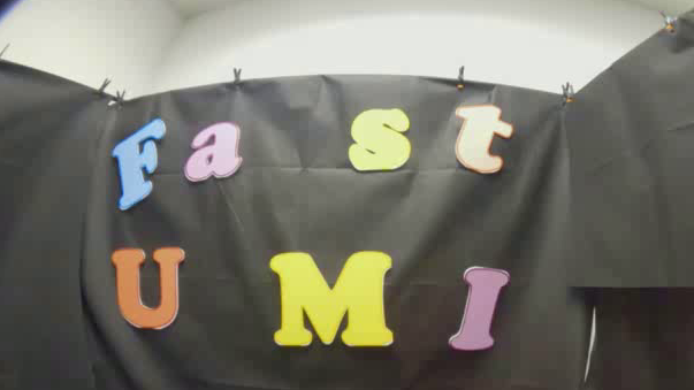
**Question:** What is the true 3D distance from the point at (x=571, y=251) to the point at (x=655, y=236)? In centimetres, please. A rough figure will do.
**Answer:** 36

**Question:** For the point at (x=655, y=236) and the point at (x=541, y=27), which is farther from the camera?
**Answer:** point at (x=541, y=27)

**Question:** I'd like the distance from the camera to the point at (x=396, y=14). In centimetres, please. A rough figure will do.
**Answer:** 139

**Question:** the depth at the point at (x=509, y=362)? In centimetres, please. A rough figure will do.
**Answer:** 93

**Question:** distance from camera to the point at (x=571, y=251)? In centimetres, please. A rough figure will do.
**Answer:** 95

